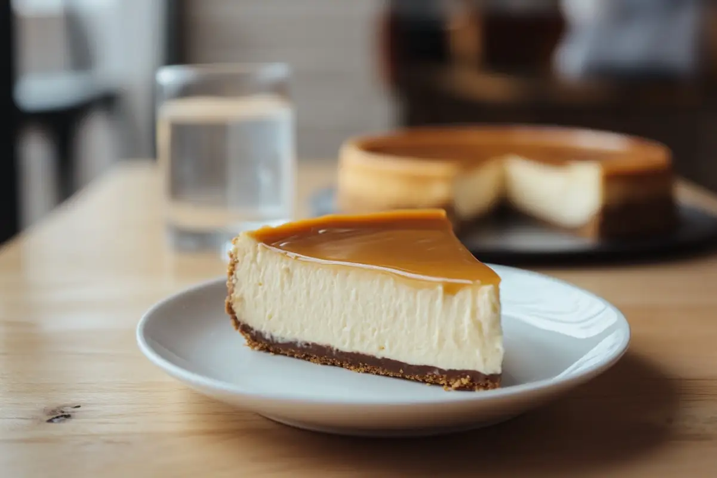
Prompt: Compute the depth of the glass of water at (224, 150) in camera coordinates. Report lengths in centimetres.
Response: 77.6 centimetres.

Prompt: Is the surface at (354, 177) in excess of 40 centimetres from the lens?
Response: Yes.

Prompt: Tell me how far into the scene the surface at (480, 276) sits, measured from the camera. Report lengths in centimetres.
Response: 52.1 centimetres.

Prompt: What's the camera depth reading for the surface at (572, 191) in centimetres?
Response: 82.8 centimetres.

